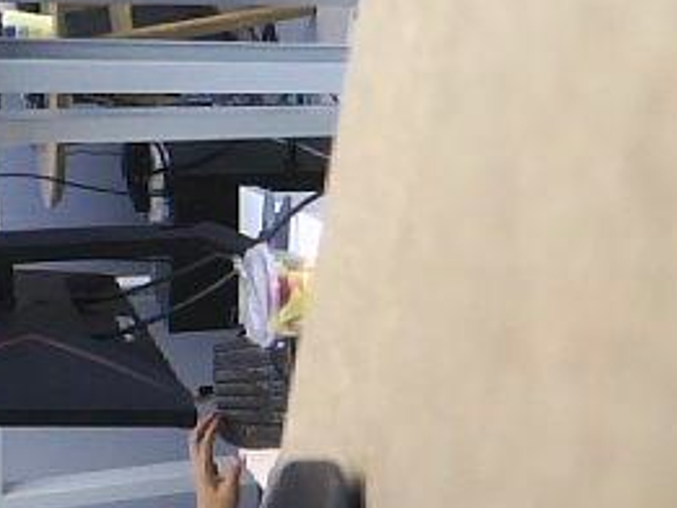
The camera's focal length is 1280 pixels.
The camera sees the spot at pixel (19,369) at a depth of 1.52 metres.
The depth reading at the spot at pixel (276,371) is 1.81 metres.
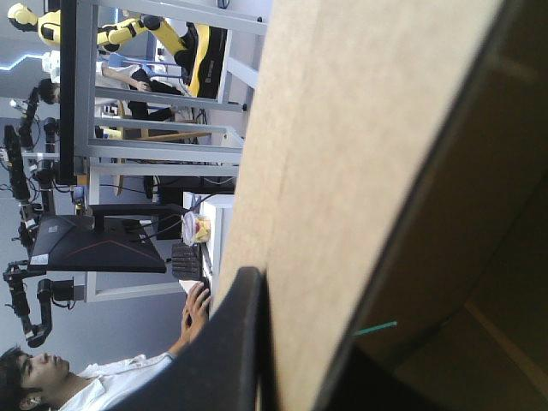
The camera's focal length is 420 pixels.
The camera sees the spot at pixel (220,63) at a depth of 3.42 metres.
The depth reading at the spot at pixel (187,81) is 3.55 metres.
